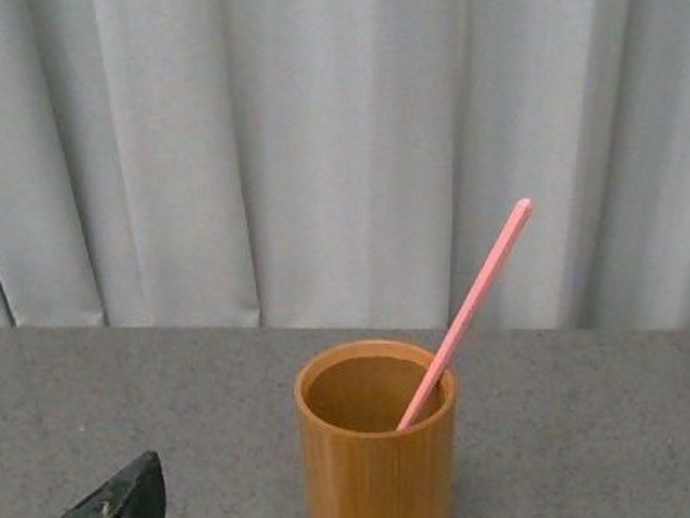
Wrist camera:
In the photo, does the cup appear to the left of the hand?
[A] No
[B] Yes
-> [B] Yes
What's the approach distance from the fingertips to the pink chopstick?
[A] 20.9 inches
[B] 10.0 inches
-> [B] 10.0 inches
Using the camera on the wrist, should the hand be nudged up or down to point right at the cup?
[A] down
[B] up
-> [A] down
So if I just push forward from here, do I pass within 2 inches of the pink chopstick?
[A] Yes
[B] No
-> [B] No
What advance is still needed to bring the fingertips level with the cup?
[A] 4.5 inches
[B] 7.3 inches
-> [B] 7.3 inches
